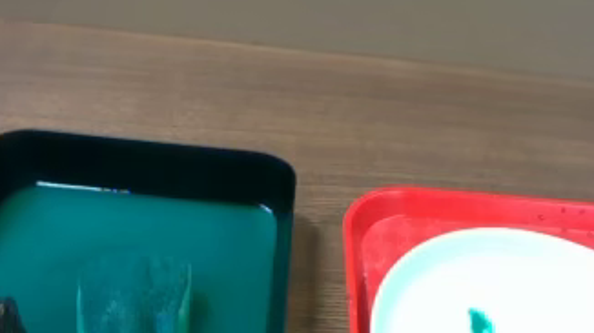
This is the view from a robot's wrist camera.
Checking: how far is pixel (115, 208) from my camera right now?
About 36.8 centimetres.
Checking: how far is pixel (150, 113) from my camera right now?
About 47.1 centimetres.
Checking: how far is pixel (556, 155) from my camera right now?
About 47.5 centimetres.
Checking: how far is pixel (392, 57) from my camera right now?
About 60.7 centimetres.
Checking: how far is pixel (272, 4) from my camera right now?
About 57.6 centimetres.
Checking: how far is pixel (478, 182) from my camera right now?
About 43.5 centimetres.
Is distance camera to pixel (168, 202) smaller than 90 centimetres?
Yes
